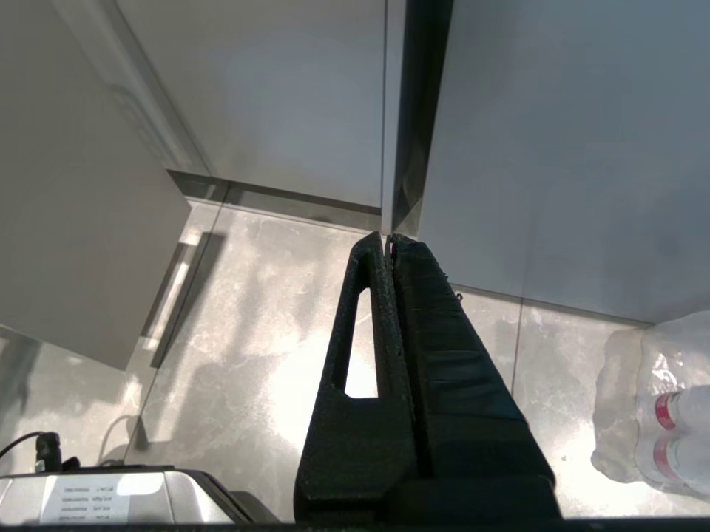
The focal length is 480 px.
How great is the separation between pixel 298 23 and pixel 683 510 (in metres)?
0.850

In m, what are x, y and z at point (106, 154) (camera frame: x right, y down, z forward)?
(-0.317, -0.142, 0.602)

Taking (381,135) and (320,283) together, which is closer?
(381,135)

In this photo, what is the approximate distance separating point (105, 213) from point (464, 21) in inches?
19.61

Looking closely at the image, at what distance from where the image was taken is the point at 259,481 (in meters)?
0.723

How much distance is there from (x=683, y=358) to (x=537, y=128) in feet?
1.558

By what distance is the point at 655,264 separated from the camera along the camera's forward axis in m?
0.604

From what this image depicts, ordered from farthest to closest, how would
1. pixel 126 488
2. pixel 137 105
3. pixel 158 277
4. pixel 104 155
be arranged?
pixel 158 277 → pixel 137 105 → pixel 104 155 → pixel 126 488

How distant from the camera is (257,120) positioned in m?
0.657

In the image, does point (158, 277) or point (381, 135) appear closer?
point (381, 135)

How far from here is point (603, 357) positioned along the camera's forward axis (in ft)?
2.542

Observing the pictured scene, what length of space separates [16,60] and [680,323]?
0.907 m

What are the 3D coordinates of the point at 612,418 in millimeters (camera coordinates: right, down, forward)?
(405, 240, 745)

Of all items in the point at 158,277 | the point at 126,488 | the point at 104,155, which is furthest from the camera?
the point at 158,277

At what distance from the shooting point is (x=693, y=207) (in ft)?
1.603

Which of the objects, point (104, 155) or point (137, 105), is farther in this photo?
point (137, 105)

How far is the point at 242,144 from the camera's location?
0.717m

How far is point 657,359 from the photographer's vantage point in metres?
0.739

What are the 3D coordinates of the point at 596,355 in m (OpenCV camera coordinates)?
(0.393, 0.146, 0.776)

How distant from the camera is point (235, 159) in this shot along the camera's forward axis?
75.9 centimetres

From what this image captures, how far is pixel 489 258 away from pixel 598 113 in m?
0.308

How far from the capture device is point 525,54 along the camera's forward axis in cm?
37.7

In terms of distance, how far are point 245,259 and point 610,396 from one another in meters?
0.652
